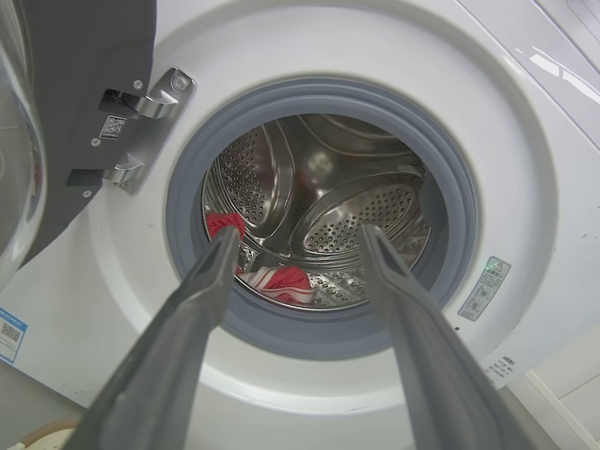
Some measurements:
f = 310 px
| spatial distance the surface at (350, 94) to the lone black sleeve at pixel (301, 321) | can't see any lone black sleeve |
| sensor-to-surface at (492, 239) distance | 0.325 m |
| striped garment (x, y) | (282, 282) |
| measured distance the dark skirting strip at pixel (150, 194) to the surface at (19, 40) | no dark skirting strip in this image |
